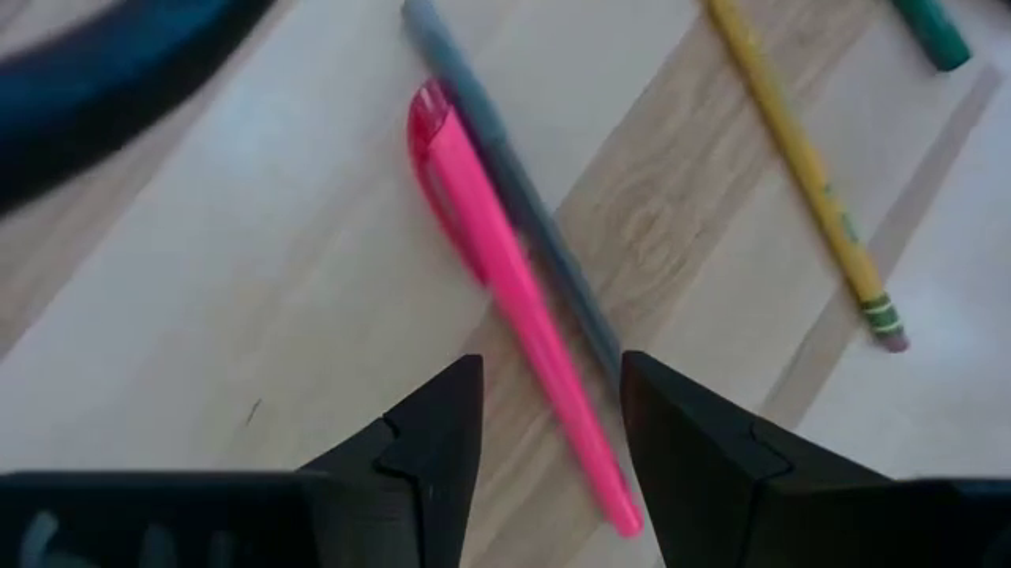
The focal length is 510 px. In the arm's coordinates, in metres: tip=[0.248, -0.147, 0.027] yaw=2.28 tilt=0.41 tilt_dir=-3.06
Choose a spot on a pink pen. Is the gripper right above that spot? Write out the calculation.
Pink pen: pixel (515, 300)
Going straight down, the gripper lands at: (513, 354)
Offset right in the picture: about -0.003 m
Offset up in the picture: about 0.015 m
Picture right, in the arm's axes = (cos(yaw), sin(yaw)) = (cos(2.28), sin(2.28)) = (-0.651, 0.759)
Picture up, in the arm's axes = (-sin(yaw), cos(yaw)) = (-0.759, -0.651)
Move = offset right * picture right + offset up * picture up = -0.003 * (-0.651, 0.759) + 0.015 * (-0.759, -0.651) = (-0.009, -0.012) m
New position = tip + move = (0.248, -0.147) + (-0.009, -0.012) = (0.239, -0.159) m
Length of the move = sqrt((-0.009)^2 + (-0.012)^2) = 0.015 m
Lined up (within 0.02 m)? 0.015 < 0.02, so yes
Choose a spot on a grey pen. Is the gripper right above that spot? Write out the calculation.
Grey pen: pixel (515, 198)
Going straight down, the gripper lands at: (513, 354)
Offset right in the picture: about -0.001 m
Offset up in the picture: about 0.044 m
Picture right, in the arm's axes = (cos(yaw), sin(yaw)) = (cos(2.28), sin(2.28)) = (-0.651, 0.759)
Picture up, in the arm's axes = (-sin(yaw), cos(yaw)) = (-0.759, -0.651)
Move = offset right * picture right + offset up * picture up = -0.001 * (-0.651, 0.759) + 0.044 * (-0.759, -0.651) = (-0.033, -0.029) m
New position = tip + move = (0.248, -0.147) + (-0.033, -0.029) = (0.215, -0.176) m
Length of the move = sqrt((-0.033)^2 + (-0.029)^2) = 0.044 m
Lined up (within 0.02 m)? 0.044 >= 0.02, so no
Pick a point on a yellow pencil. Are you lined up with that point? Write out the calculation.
Yellow pencil: pixel (798, 160)
Going straight down, the gripper lands at: (513, 354)
Offset right in the picture: about 0.089 m
Offset up in the picture: about 0.058 m
Picture right, in the arm's axes = (cos(yaw), sin(yaw)) = (cos(2.28), sin(2.28)) = (-0.651, 0.759)
Picture up, in the arm's axes = (-sin(yaw), cos(yaw)) = (-0.759, -0.651)
Move = offset right * picture right + offset up * picture up = 0.089 * (-0.651, 0.759) + 0.058 * (-0.759, -0.651) = (-0.102, 0.030) m
New position = tip + move = (0.248, -0.147) + (-0.102, 0.030) = (0.146, -0.117) m
Length of the move = sqrt((-0.102)^2 + 0.030^2) = 0.106 m
Lined up (within 0.02 m)? 0.106 >= 0.02, so no
